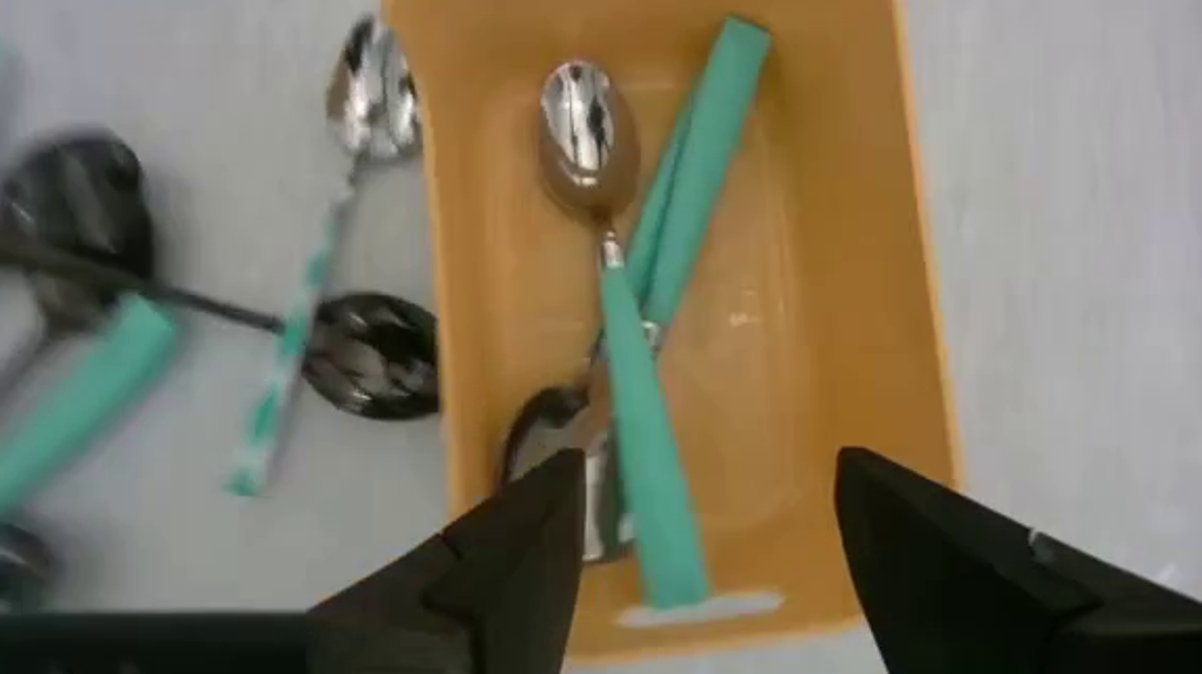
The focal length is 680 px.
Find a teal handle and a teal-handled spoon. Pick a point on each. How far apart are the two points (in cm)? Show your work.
Teal handle: pixel (671, 555), depth ≈ 19.3 cm
Teal-handled spoon: pixel (373, 95), depth ≈ 23.7 cm
Offset across the image ≈ 18.1 cm
Depth offset = 23.7 - 19.3 = 4.4 cm
Total distance = sqrt(offset across the image^2 + depth offset^2) = sqrt(18.1^2 + 4.4^2) = 18.6 cm
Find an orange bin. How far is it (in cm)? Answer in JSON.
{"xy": [800, 363], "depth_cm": 25.5}
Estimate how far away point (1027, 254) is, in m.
0.28
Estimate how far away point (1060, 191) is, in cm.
27.9
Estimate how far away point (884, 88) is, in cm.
20.1
